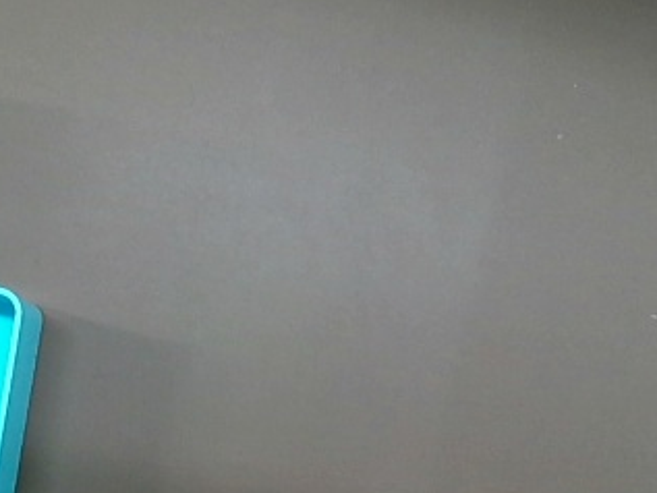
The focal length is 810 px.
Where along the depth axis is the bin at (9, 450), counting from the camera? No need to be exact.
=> about 0.50 m
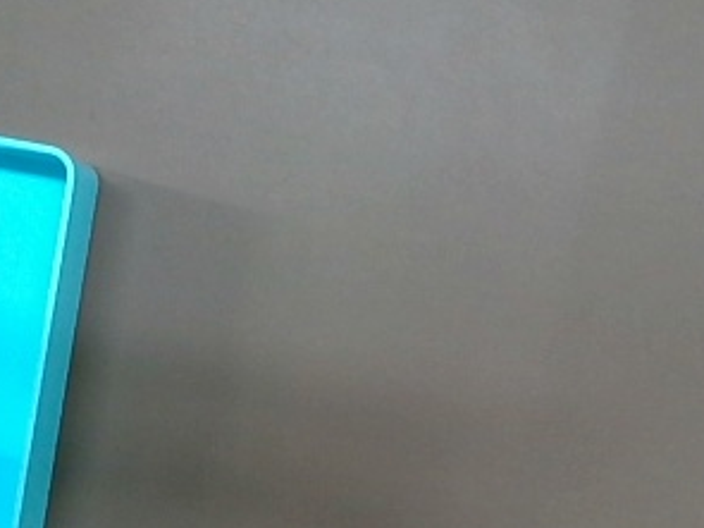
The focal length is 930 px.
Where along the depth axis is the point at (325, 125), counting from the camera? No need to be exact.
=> about 0.59 m
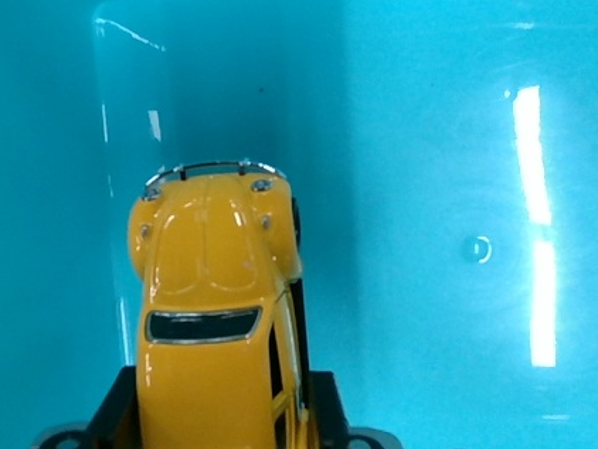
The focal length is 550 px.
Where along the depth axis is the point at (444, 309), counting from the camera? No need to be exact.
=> about 0.22 m
